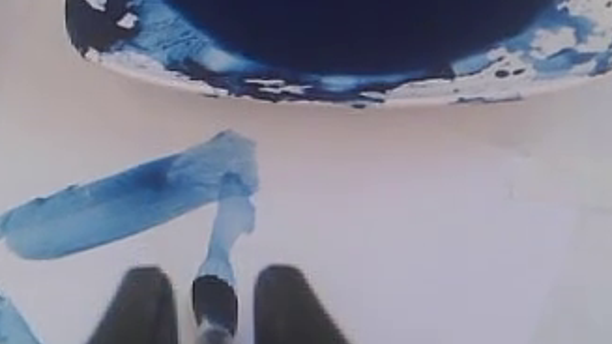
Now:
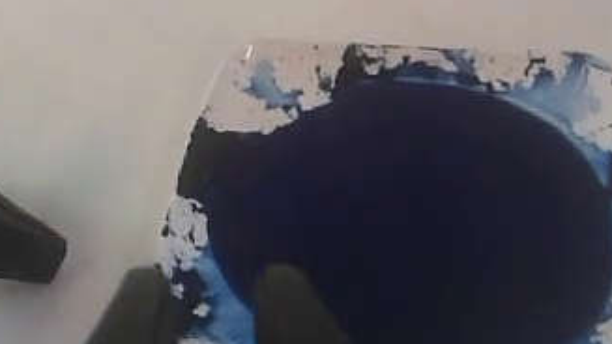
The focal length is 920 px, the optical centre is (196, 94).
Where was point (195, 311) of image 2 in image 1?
[120, 22]
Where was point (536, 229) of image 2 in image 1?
out of view
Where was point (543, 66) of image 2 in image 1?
out of view
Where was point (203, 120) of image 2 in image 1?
out of view
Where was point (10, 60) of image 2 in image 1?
out of view
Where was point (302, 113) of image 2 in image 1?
out of view
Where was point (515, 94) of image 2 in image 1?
out of view
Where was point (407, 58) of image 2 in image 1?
out of view
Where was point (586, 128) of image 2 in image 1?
out of view
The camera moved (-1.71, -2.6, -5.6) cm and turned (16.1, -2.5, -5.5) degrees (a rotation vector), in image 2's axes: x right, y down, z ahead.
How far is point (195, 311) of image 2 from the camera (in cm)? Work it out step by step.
Same point in image 1: (120, 22)
Lens distortion: small
With the camera's turn undone = (120, 22) rotated by (-16.1, 2.5, 5.5) degrees = (154, 278)
Parallax in x = 154 - 195 = -41 px
Pixels from centre = 154 - 196 = -42 px
Depth = (focal length * move right - pixels from centre * move ahead) / parallax = (920 * (-1.71) - (-42) * (-5.6)) / (-41) = (-1573.2 - 235.2) / (-41) = -1808.4 / (-41) = 44.1 cm
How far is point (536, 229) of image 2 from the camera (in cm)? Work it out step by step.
Same point in image 1: out of view, so can't triangulate
Depth ~ 45.5 cm
